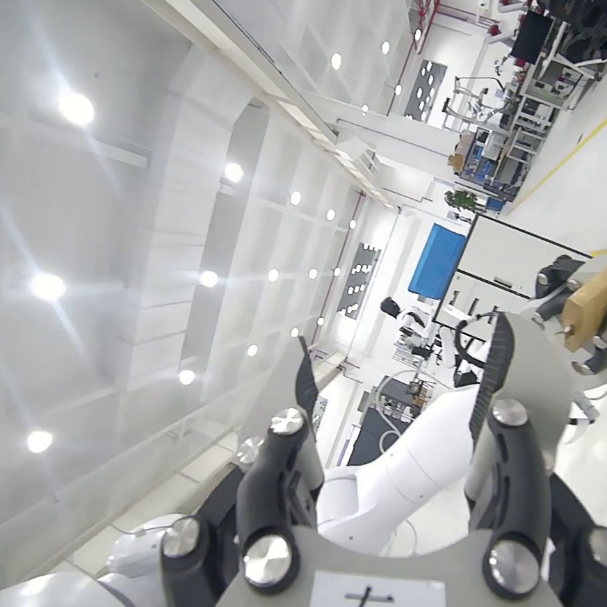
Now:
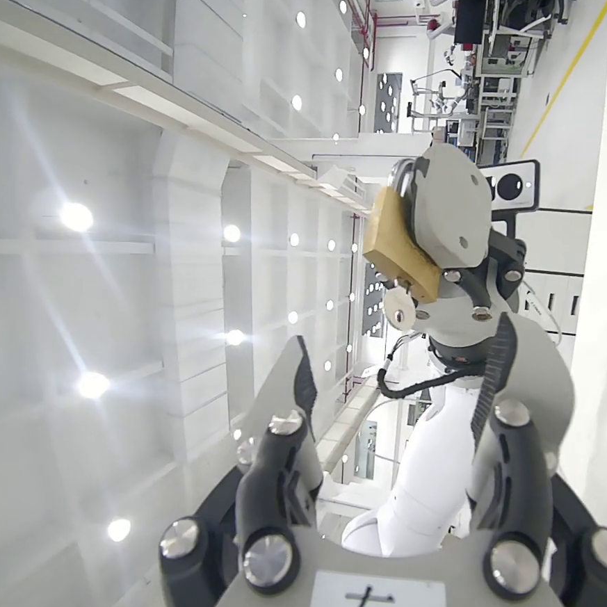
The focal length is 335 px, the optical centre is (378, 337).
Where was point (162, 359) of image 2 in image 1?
[126, 280]
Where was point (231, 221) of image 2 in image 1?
[236, 160]
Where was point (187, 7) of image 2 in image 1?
out of view
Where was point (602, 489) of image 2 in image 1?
hidden
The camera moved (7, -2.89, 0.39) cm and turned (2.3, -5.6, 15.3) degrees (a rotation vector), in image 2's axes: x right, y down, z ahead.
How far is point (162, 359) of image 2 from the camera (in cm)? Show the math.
Same point in image 1: (126, 280)
Lens distortion: too large to triangulate
Depth by eye ≈ 378.6 cm
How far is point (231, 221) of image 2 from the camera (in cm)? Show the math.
Same point in image 1: (236, 160)
Lens distortion: small
Without the rotation = (236, 160) rotated by (-2.3, 5.6, -15.3) degrees = (238, 220)
Disparity in x = 238 - 231 = 7 px, too small to triangulate
Depth by eye ≈ 451.5 cm
